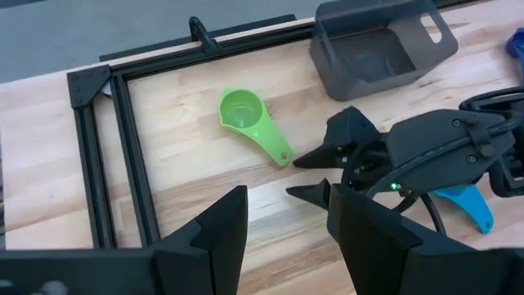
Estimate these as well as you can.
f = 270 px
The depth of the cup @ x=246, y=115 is 39.2 centimetres.
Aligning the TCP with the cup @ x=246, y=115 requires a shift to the left.
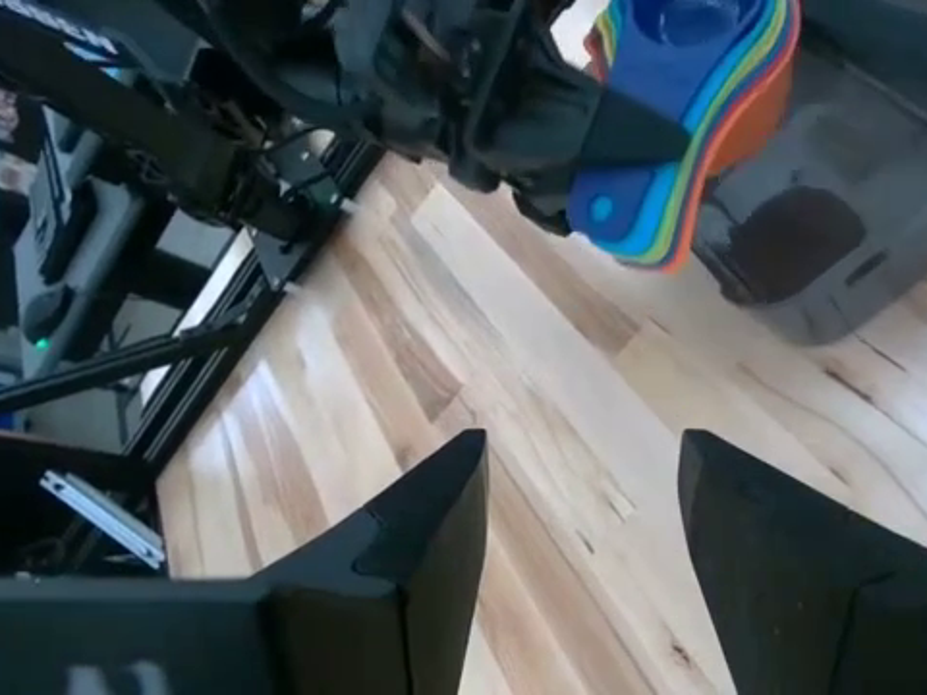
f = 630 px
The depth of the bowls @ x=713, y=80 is 23.4 centimetres.
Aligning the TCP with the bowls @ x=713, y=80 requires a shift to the right.
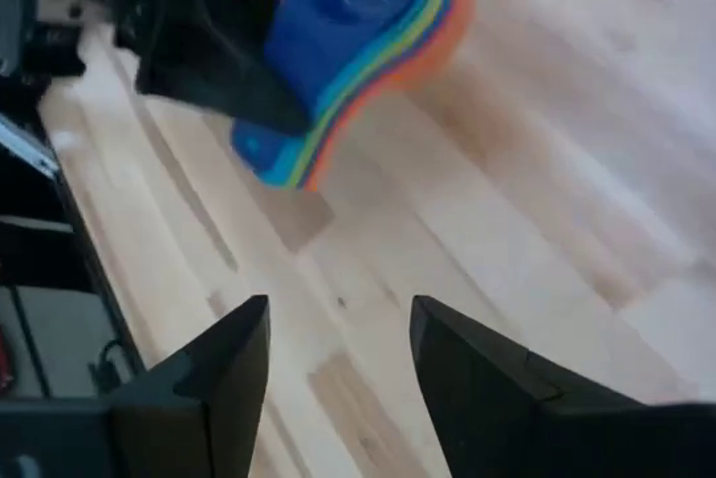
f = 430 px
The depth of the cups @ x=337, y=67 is 18.1 centimetres.
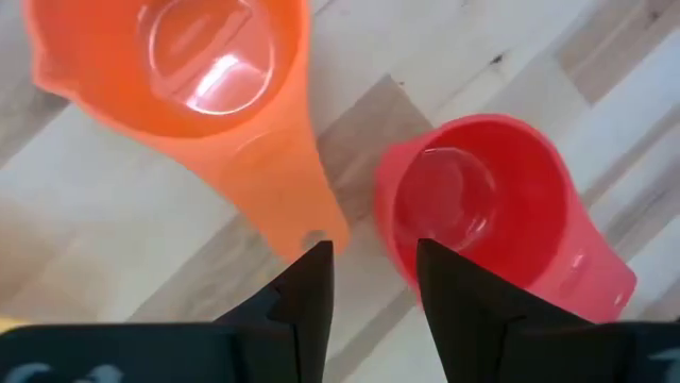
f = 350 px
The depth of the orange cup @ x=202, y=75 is 15.8 centimetres.
